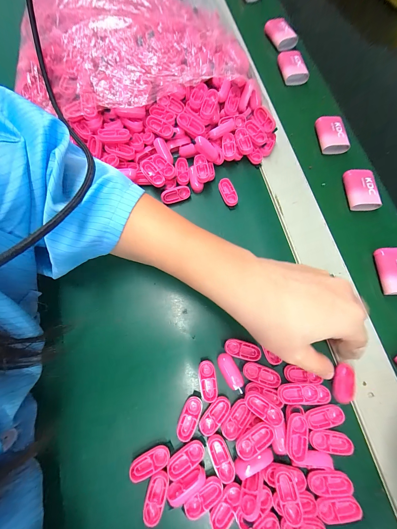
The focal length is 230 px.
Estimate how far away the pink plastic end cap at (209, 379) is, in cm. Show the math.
Edges: (205, 360), (210, 403)
Actual size ≈ 4.1 cm
Size in pixels = √((210 - 205)² + (403 - 360)²) = 43 px
Depth = focal length · actual size / size in pixels = 230 · 4.1 / 43 = 21.9 cm
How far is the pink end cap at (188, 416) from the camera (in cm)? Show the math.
Edges: (196, 396), (181, 442)
Actual size ≈ 4.3 cm
Size in pixels = √((196 - 181)² + (442 - 396)²) = 48 px
Depth = focal length · actual size / size in pixels = 230 · 4.3 / 48 = 20.6 cm
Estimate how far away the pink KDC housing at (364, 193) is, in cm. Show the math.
Edges: (355, 169), (367, 211)
Actual size ≈ 5.3 cm
Size in pixels = √((367 - 355)² + (211 - 169)²) = 44 px
Depth = focal length · actual size / size in pixels = 230 · 5.3 / 44 = 27.7 cm
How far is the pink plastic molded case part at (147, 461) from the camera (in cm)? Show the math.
Edges: (129, 476), (169, 450)
Actual size ≈ 4.0 cm
Size in pixels = √((169 - 129)² + (476 - 450)²) = 48 px
Depth = focal length · actual size / size in pixels = 230 · 4.0 / 48 = 19.2 cm
